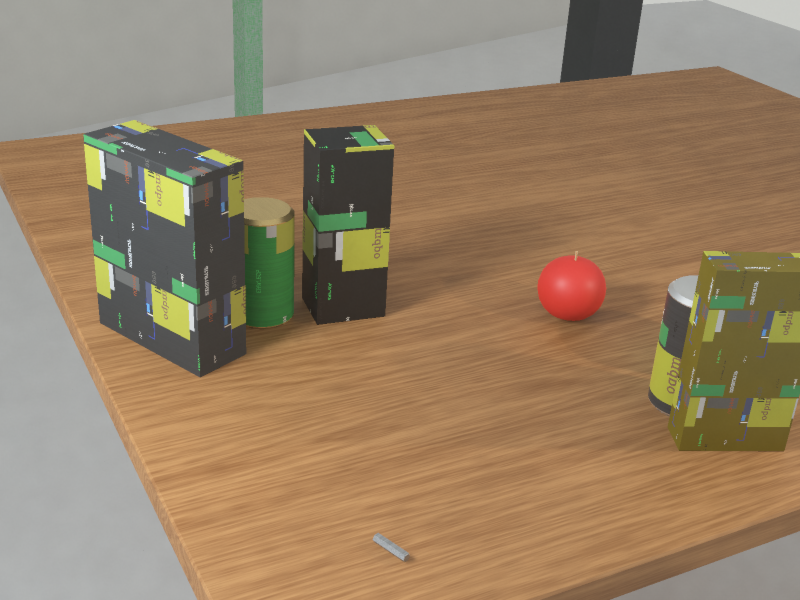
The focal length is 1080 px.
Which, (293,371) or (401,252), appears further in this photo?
(401,252)

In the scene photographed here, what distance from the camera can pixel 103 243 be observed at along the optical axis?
1.045 metres

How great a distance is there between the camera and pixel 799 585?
207.8cm

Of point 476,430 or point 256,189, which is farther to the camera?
point 256,189

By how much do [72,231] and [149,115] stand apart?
3.140m

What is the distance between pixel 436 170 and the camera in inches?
60.33

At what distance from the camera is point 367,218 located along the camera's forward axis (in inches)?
42.59

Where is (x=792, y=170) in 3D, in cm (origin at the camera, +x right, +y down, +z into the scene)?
(58.6, -19.3, 161.0)

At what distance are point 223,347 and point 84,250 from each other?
12.17 inches

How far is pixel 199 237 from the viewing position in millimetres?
955

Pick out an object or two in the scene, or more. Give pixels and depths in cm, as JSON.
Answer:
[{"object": "box", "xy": [740, 355], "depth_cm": 91.1}]

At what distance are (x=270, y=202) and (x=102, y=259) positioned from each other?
17.4 cm

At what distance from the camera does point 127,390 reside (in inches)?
39.14

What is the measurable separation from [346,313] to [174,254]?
8.53 inches

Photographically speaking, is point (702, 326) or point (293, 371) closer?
point (702, 326)

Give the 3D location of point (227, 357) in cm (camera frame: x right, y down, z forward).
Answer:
(-16.6, 5.5, 104.0)

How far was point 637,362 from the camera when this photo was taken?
1.088 meters

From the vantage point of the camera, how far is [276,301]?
1.093 meters
